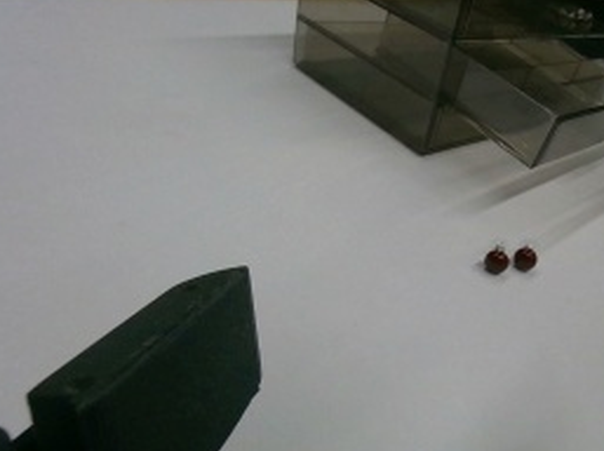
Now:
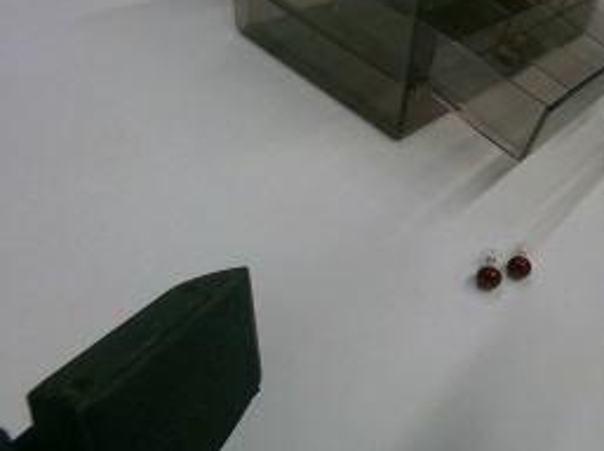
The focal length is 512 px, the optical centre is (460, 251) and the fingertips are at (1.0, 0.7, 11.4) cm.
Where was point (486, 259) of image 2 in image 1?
[495, 247]
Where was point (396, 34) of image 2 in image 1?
[432, 62]
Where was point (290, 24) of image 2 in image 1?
[340, 57]
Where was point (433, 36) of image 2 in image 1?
[464, 60]
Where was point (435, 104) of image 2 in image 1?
[461, 129]
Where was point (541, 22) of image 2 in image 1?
[557, 82]
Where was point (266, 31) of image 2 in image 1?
[319, 67]
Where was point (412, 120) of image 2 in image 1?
[437, 139]
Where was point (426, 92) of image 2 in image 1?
[453, 115]
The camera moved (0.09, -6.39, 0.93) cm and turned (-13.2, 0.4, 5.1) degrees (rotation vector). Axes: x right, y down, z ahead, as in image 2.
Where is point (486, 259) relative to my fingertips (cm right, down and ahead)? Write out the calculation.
Same point in image 1: (495, 247)
Lens distortion: small
With the camera's turn undone = (495, 247) rotated by (13.2, -0.4, -5.1) degrees = (487, 124)
Shift in y = 124 − 259 = -135 px
Pixels from centre = 124 − 251 = -127 px
Depth = (focal length × move down − pixels from centre × move ahead) / shift = (512 × (-6.39) − (-127) × 0.93) / (-135) = (-3271.68 − (-118.11)) / (-135) = -3153.57 / (-135) = 23.4 cm
Right of the camera = (x − centre x) × depth / focal length = (486 − 460) × 23.4 / 512 = 1.2 cm
Down from the camera = (y − centre y) × depth / focal length = (259 − 251) × 23.4 / 512 = 0.4 cm
Offset = (right, down, depth) − fingertips = (1.2, 0.4, 23.4) − (1.0, 0.7, 11.4) = (0.2, -0.3, 12.0) cm
Would closing now pinch that exact spot? no
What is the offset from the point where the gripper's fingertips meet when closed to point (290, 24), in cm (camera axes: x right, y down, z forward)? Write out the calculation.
Same point in image 1: (340, 57)
Lens distortion: small
With the camera's turn undone = (340, 57) rotated by (13.2, -0.4, -5.1) degrees = (296, -80)
Shift in y = -80 − 24 = -104 px
Pixels from centre = -80 − 251 = -331 px
Depth = (focal length × move down − pixels from centre × move ahead) / shift = (512 × (-6.39) − (-331) × 0.93) / (-104) = (-3271.68 − (-307.83)) / (-104) = -2963.85 / (-104) = 28.5 cm
Right of the camera ≈ -9.6 cm
Down from the camera ≈ -12.8 cm
Offset = (right, down, depth) − fingertips = (-9.6, -12.8, 28.5) − (1.0, 0.7, 11.4) = (-10.6, -13.5, 17.1) cm
Would closing now pinch that exact spot? no
